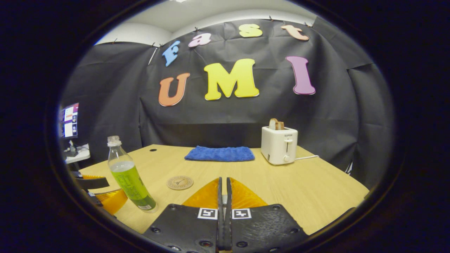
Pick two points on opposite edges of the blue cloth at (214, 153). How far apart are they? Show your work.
Actual size ≈ 34.3 cm
Edges: (188, 153), (253, 154)
Apparent size = sqrt((253 - 188)^2 + (154 - 153)^2) = 65 px
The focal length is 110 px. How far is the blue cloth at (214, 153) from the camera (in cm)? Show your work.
Distance = focal length * actual size / apparent size = 110 * 34.3 / 65 = 58.0 cm
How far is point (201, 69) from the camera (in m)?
0.72
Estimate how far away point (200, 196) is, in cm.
9.4
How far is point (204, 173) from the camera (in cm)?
39.0
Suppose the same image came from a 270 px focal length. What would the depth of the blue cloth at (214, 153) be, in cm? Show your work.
Distance = focal length * actual size / apparent size = 270 * 34.3 / 65 = 142.5 cm
